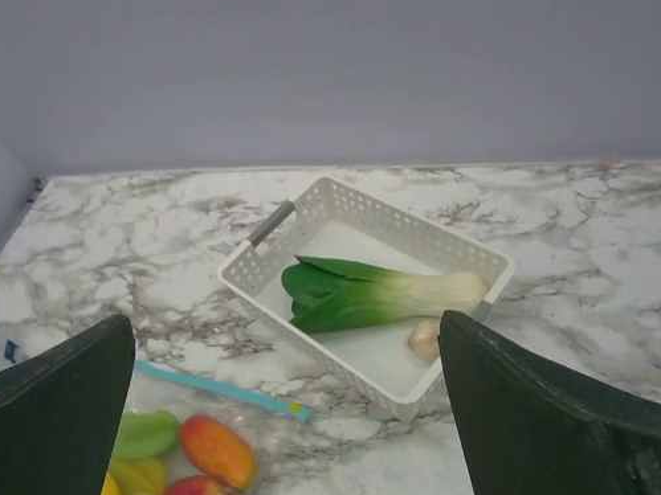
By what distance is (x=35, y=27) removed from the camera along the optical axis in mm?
742

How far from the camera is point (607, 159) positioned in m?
0.75

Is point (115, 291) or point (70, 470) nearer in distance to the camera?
point (70, 470)

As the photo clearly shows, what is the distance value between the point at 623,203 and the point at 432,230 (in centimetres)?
26.8

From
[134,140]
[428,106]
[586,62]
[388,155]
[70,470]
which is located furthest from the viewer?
[134,140]

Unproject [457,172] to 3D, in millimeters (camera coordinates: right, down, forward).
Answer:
(189, -111, 787)

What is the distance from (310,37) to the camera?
68.7 cm

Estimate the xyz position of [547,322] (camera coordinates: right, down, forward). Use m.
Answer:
(0.250, 0.086, 0.609)

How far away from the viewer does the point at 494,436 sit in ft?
0.35

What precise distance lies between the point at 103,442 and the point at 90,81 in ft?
2.68

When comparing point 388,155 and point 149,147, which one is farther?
point 149,147

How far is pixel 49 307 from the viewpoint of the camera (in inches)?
30.28

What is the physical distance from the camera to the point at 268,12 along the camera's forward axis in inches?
26.29

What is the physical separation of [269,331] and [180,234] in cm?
25.0

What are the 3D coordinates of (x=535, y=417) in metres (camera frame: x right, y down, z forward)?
(0.034, 0.029, 0.088)

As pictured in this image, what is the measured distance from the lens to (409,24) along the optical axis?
65.1 centimetres

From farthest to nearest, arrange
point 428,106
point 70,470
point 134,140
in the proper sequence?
point 134,140 > point 428,106 > point 70,470

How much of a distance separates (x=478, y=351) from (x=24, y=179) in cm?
109.9

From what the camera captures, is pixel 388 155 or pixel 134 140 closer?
pixel 388 155

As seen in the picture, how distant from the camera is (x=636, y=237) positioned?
2.160 ft

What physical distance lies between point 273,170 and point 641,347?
577 millimetres

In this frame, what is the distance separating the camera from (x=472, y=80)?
0.70 metres

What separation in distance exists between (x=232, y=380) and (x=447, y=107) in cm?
46.9
